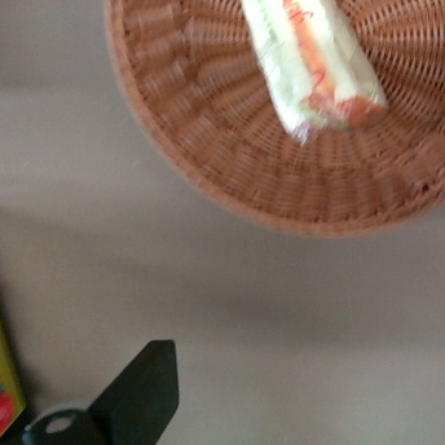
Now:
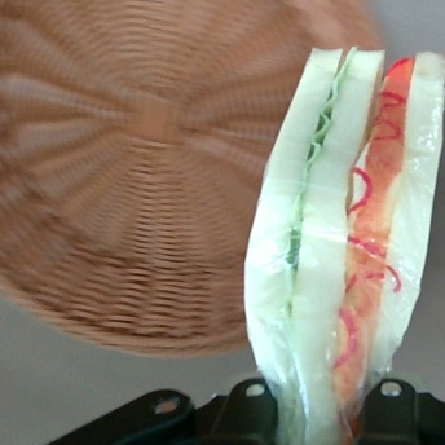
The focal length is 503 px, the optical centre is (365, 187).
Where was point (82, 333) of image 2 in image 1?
[288, 224]
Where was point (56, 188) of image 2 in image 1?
[239, 114]
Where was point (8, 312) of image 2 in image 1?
[205, 229]
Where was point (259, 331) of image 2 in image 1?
moved
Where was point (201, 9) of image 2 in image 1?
out of view
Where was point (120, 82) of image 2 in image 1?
hidden
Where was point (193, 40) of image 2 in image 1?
out of view
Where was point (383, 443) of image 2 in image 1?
on the gripper
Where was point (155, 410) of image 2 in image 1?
on the gripper
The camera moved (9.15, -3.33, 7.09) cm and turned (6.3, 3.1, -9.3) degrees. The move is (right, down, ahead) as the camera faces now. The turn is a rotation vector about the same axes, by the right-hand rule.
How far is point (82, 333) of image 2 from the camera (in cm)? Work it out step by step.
In image 1: (288, 224)
Lens distortion: small
With the camera's turn undone = (288, 224) rotated by (-6.3, -3.1, 9.3) degrees = (249, 265)
Parallax in x = 249 - 82 = 167 px
Pixels from centre = 249 - 365 = -116 px
Depth = (focal length × move right - pixels from centre × move ahead) / parallax = (503 × 9.15 - (-116) × 7.09) / 167 = (4602.45 - (-822.44)) / 167 = 5424.89 / 167 = 32.5 cm
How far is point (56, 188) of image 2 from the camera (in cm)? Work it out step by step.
In image 1: (239, 114)
Lens distortion: small
With the camera's turn undone = (239, 114) rotated by (-6.3, -3.1, 9.3) degrees = (221, 147)
Parallax in x = 221 - 56 = 165 px
Pixels from centre = 221 - 365 = -144 px
Depth = (focal length × move right - pixels from centre × move ahead) / parallax = (503 × 9.15 - (-144) × 7.09) / 165 = (4602.45 - (-1020.96)) / 165 = 5623.41 / 165 = 34.1 cm
